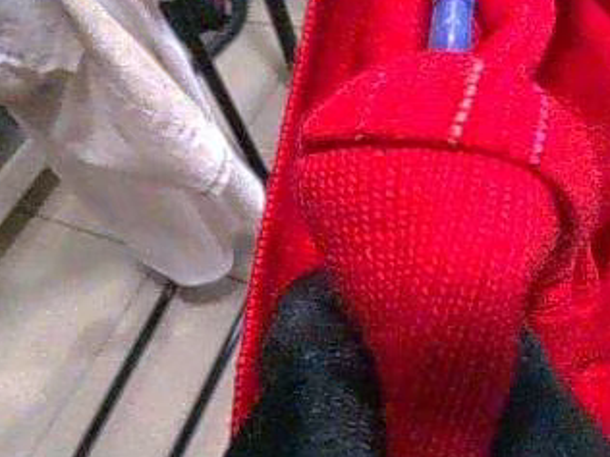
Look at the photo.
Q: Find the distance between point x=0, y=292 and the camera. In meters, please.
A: 1.22
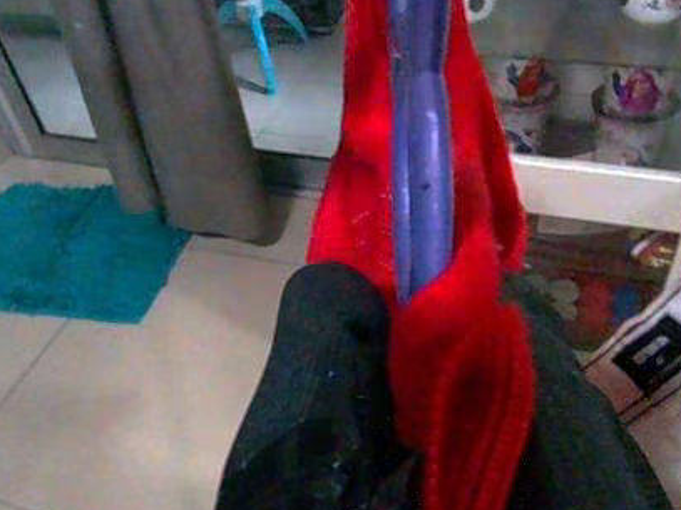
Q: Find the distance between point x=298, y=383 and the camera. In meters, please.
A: 0.07
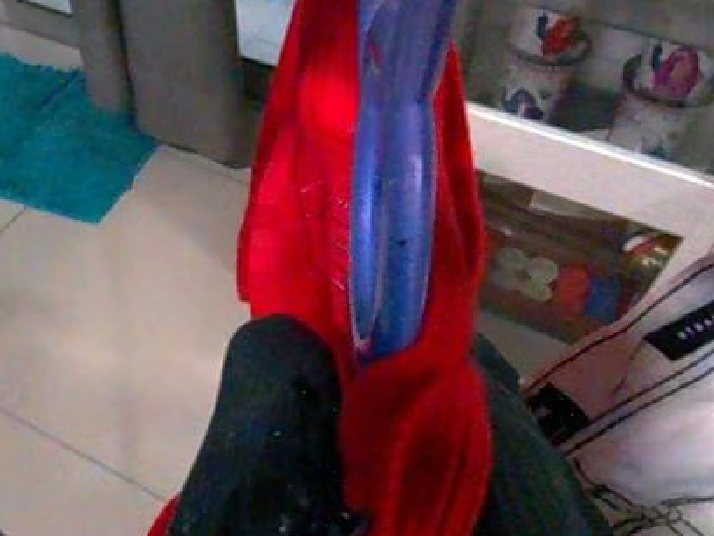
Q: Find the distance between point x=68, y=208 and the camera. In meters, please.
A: 1.06
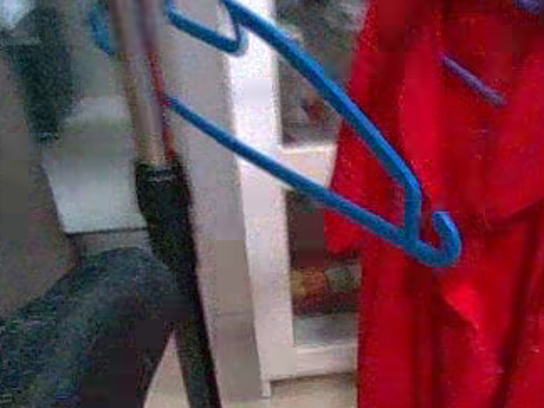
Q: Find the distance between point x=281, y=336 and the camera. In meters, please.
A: 1.01
